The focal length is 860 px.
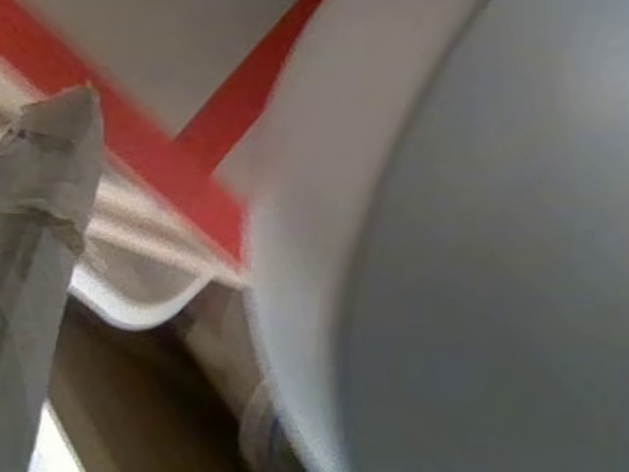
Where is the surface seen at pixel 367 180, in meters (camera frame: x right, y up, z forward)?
(0.005, 0.006, 0.085)

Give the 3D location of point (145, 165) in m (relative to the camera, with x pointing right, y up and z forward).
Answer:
(-0.028, 0.012, 0.143)

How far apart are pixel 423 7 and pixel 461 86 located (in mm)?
59

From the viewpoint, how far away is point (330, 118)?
0.093m

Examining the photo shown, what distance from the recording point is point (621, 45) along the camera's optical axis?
146 millimetres

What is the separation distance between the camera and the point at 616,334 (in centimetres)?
16.0

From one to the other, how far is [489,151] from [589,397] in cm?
4.8

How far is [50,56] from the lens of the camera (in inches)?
5.02

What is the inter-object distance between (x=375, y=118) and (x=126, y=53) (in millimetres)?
62

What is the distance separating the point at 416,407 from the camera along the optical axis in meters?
0.145

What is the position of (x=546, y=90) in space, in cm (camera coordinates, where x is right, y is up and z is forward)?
(4.2, 2.6, 15.2)

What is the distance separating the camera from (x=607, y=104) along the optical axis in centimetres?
15.5

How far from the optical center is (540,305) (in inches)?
6.28

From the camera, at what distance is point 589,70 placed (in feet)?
0.494

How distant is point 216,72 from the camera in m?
0.142

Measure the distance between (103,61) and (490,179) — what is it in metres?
0.070
